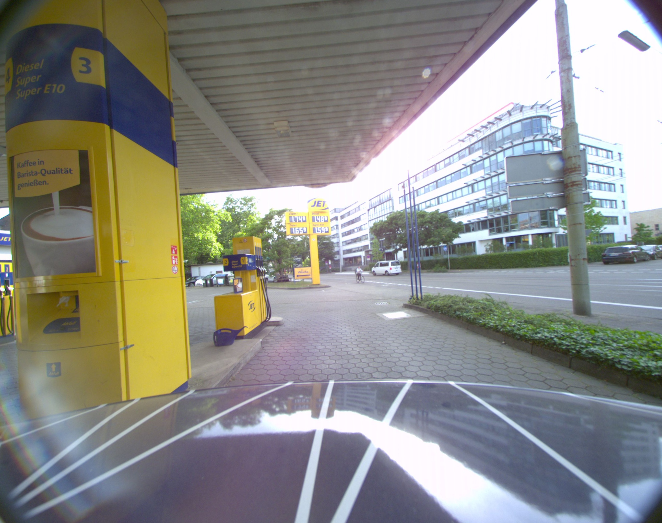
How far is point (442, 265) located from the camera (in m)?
34.0

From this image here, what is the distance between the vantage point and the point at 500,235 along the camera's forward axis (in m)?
33.9

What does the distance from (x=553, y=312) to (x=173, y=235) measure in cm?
991

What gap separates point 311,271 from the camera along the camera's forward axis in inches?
936

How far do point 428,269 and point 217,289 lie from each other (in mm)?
29674

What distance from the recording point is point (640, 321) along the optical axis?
602cm

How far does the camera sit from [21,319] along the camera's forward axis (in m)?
1.84

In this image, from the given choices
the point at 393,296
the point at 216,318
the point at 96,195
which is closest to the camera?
the point at 96,195

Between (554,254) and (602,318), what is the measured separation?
914 inches

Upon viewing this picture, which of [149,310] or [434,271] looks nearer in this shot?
[149,310]

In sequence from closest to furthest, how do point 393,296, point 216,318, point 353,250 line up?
point 216,318 < point 393,296 < point 353,250

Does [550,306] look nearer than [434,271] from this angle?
Yes

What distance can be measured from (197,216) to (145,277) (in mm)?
44741

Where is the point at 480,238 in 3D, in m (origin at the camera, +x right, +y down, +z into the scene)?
(23.40, -3.95, 36.65)

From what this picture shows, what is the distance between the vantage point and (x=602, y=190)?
138 ft

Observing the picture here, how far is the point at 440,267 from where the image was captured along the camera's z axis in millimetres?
30910

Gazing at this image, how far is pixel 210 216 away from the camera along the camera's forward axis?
3566 centimetres

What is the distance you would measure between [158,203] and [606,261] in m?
33.2

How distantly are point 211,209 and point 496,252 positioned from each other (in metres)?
41.3

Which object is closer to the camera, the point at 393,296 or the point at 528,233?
the point at 393,296

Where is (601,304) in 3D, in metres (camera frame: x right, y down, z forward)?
(9.15, 1.35, 7.90)

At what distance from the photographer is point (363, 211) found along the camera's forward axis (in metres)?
68.6

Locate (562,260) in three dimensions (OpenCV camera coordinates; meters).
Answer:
(23.30, -0.40, 23.50)
